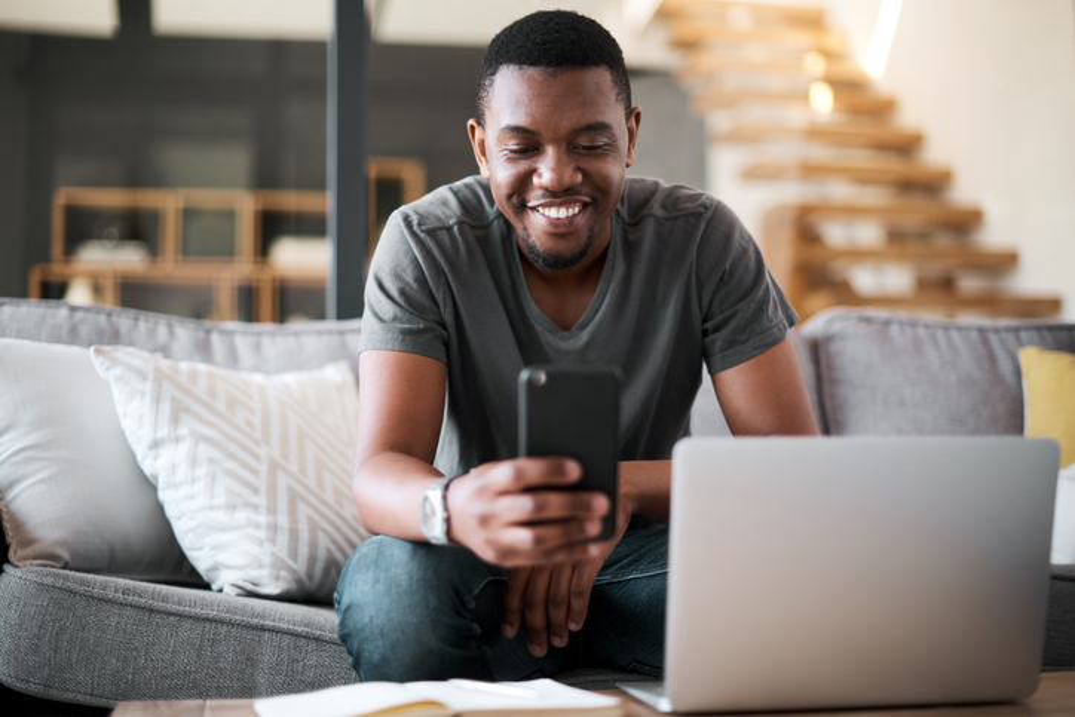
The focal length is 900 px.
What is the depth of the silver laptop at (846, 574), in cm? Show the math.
Endpoints: (666, 574), (1048, 574)
Actual size ~ 29.0 cm
Apparent size = 1048 - 666 = 382 px
Distance from the camera = focal length * actual size / apparent size = 900 * 29.0 / 382 = 68.3 cm
